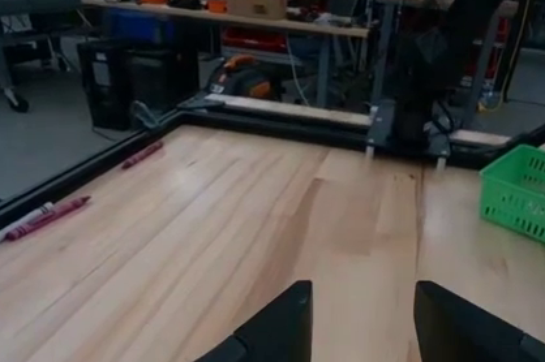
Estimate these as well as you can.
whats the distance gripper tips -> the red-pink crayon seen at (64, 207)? 440 millimeters
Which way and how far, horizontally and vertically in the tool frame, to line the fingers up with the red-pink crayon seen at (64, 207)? left: 291 millimeters / down: 73 millimeters
